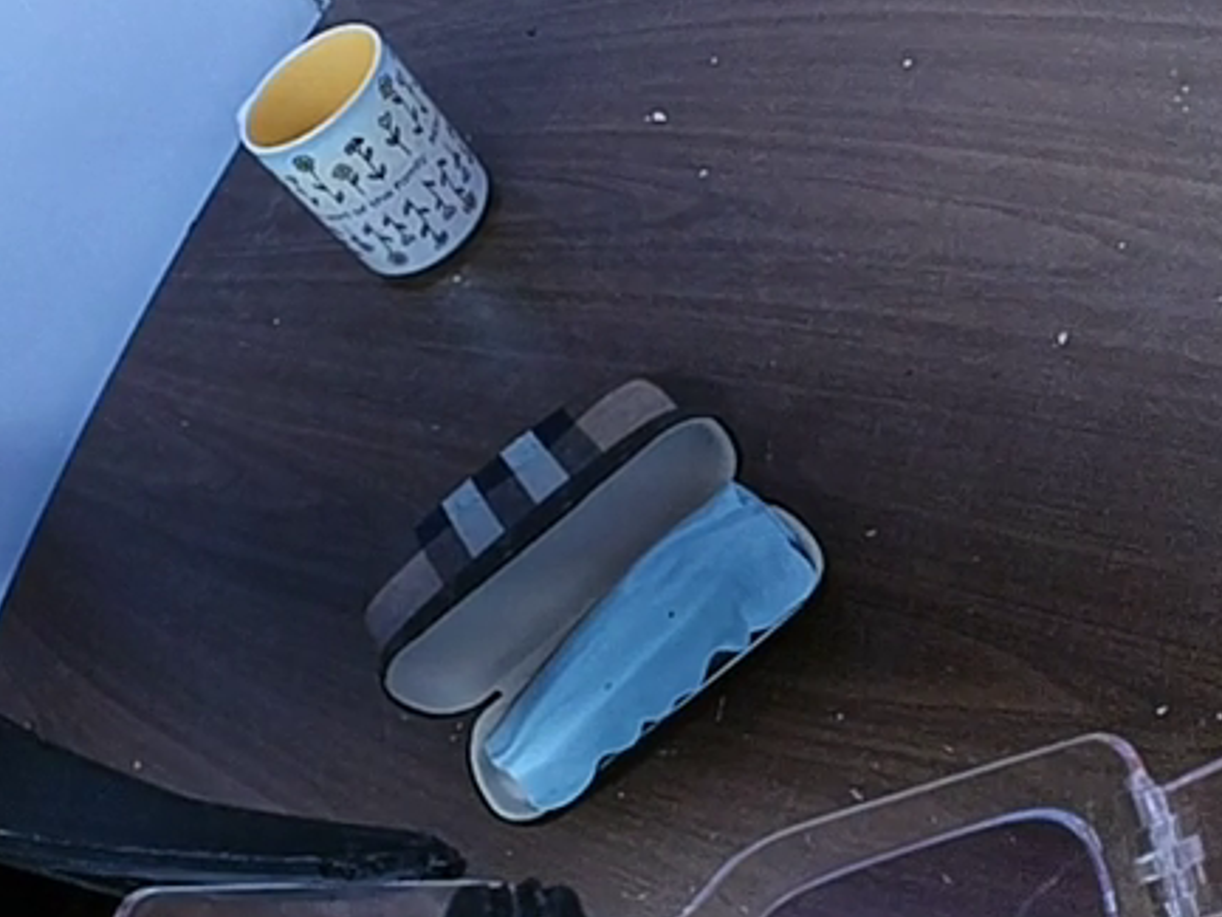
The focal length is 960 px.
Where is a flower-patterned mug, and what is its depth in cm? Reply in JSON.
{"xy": [340, 122], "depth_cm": 43.9}
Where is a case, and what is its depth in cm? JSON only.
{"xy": [534, 537], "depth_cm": 33.0}
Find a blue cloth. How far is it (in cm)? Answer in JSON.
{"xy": [729, 574], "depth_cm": 34.1}
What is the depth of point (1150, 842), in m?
0.243
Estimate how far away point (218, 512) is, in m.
0.526
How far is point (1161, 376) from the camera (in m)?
0.310
